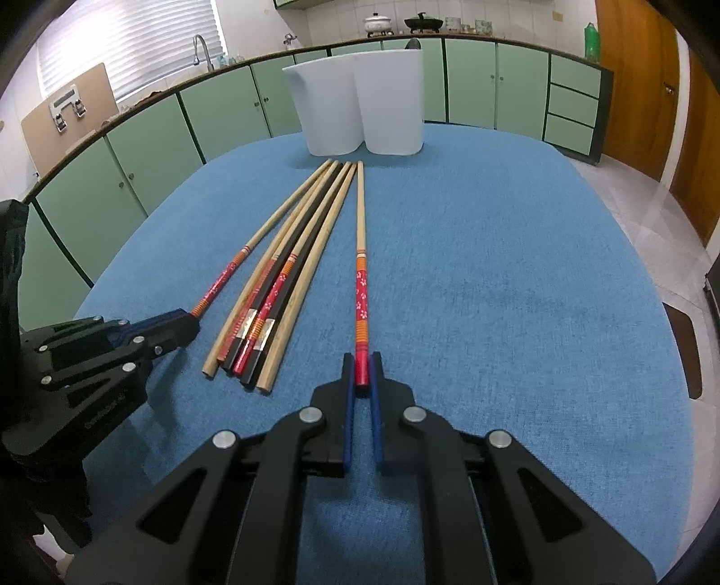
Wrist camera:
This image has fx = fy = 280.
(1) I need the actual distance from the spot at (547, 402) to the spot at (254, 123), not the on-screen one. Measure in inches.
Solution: Close to 70 in.
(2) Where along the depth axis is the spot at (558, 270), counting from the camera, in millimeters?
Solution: Roughly 147 mm.
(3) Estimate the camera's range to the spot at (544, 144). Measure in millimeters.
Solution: The depth is 294 mm.
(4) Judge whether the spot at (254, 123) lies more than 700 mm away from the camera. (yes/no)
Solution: yes
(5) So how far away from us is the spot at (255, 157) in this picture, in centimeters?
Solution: The camera is 36 cm from the spot at (255, 157).
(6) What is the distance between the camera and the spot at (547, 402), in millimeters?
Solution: About 100 mm.
